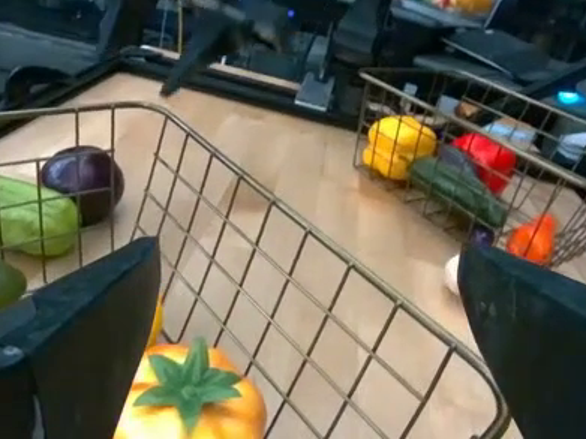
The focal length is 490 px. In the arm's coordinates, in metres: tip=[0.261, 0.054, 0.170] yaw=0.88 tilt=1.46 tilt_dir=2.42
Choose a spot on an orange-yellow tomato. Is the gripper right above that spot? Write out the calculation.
Orange-yellow tomato: pixel (233, 417)
Where the gripper would land: below the picture
Error right in the picture: about 0.004 m
Error up in the picture: about 0.046 m
Picture right, in the arm's axes = (cos(yaw), sin(yaw)) = (cos(0.88), sin(0.88)) = (0.637, 0.771)
Picture up, in the arm's axes = (-sin(yaw), cos(yaw)) = (-0.771, 0.637)
Move = error right * picture right + error up * picture up = 0.004 * (0.637, 0.771) + 0.046 * (-0.771, 0.637) = (-0.033, 0.032) m
New position = tip + move = (0.261, 0.054) + (-0.033, 0.032) = (0.228, 0.086) m
Length of the move = sqrt((-0.033)^2 + 0.032^2) = 0.046 m
Lined up (within 0.02 m)? 0.046 >= 0.02, so no
